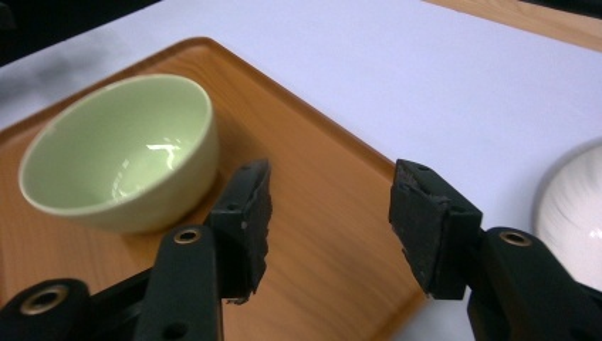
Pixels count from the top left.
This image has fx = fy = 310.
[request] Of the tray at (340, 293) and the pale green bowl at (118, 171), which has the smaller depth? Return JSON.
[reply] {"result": "tray"}
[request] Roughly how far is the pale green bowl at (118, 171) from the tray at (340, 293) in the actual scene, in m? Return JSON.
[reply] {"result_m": 0.200}
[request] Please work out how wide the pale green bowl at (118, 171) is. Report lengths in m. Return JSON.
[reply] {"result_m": 0.124}
